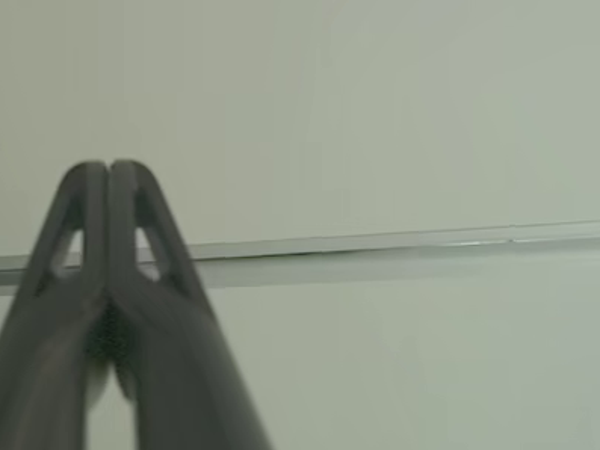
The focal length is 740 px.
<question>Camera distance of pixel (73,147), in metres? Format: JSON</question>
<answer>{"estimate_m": 0.779}</answer>
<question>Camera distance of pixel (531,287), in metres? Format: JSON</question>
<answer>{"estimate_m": 1.051}</answer>
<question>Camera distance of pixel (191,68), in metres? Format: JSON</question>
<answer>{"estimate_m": 0.743}</answer>
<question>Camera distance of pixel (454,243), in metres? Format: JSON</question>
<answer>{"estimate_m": 0.979}</answer>
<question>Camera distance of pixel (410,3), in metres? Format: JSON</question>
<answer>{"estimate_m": 0.741}</answer>
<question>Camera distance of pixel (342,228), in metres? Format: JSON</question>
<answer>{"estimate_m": 0.935}</answer>
